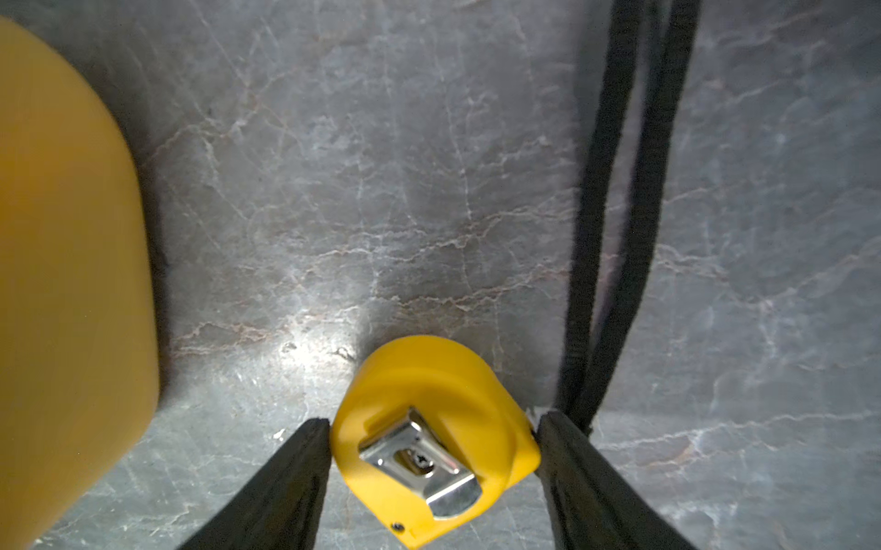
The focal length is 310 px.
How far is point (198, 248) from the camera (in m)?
0.105
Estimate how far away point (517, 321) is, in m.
0.098
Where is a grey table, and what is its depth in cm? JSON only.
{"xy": [381, 190], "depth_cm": 9.2}
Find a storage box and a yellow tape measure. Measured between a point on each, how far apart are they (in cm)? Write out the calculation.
Storage box: pixel (70, 238), depth ≈ 7.8 cm
Yellow tape measure: pixel (428, 442), depth ≈ 8.0 cm
Gap across the image ≈ 10.3 cm
Depth gap = 8.0 − 7.8 = 0.2 cm
Distance = √(gap across the image² + depth gap²) = √(10.3² + 0.2²) = 10.3 cm
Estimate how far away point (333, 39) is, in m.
0.083
